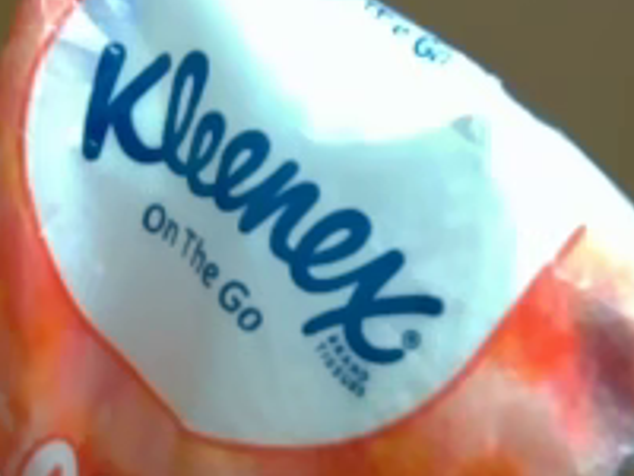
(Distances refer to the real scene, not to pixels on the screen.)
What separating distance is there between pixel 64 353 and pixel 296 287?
0.019 m

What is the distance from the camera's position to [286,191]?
7.8 centimetres

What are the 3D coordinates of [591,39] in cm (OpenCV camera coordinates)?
(12.1, -8.8, 49.9)

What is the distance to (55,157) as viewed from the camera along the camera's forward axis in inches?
3.21

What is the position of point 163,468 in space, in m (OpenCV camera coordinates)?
(-0.012, 0.017, 0.076)

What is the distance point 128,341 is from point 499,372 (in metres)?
0.028

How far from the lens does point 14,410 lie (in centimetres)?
7.8

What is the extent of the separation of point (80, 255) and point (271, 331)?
0.054 ft

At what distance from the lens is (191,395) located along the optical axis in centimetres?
7.7

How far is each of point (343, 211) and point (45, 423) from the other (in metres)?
0.028

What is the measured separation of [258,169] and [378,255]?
1.1cm

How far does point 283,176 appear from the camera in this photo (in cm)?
7.8

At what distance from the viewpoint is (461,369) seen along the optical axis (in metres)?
0.075

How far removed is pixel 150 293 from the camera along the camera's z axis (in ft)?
0.259

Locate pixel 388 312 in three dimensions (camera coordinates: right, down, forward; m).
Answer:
(0.005, 0.005, 0.076)

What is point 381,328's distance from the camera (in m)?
0.075

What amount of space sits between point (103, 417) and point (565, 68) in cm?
45.4

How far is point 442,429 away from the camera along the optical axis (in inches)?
2.94
